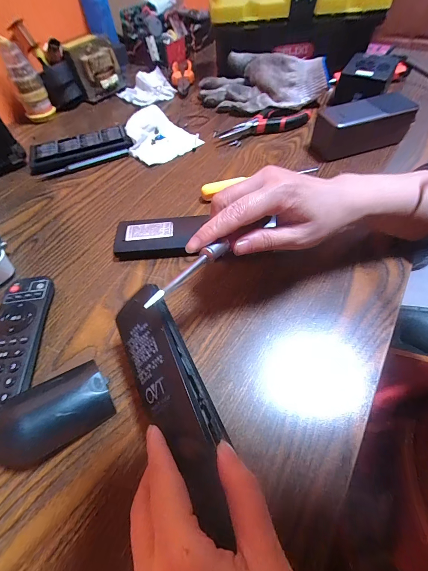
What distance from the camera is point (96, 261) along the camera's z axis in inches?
11.98

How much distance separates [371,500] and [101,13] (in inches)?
35.09

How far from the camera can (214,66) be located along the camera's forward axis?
0.620m

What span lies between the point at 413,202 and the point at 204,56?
59.9 centimetres

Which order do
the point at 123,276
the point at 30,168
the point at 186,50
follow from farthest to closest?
the point at 186,50
the point at 30,168
the point at 123,276

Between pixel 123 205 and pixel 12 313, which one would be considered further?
pixel 123 205

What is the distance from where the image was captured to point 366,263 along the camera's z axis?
28.4cm

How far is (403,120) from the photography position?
1.207 feet

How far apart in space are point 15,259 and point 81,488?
0.250 metres

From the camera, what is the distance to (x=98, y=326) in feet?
0.843

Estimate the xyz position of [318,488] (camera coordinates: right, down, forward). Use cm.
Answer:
(7.2, 13.9, 18.2)

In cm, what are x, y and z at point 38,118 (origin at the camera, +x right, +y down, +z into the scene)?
(-31.2, -29.7, 47.3)

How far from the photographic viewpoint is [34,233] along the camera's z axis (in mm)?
330

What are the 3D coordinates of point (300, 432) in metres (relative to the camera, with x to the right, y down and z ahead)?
(0.066, 0.112, 0.202)

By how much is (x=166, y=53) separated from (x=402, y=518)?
0.850 m

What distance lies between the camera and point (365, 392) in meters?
0.215

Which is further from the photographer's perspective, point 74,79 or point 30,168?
point 74,79

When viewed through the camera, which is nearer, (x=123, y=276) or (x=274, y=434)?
(x=274, y=434)

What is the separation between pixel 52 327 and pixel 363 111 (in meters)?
0.467

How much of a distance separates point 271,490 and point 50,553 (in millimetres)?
147

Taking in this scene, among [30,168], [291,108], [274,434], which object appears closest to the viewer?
[274,434]

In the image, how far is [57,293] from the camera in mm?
281

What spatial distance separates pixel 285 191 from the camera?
0.604 ft
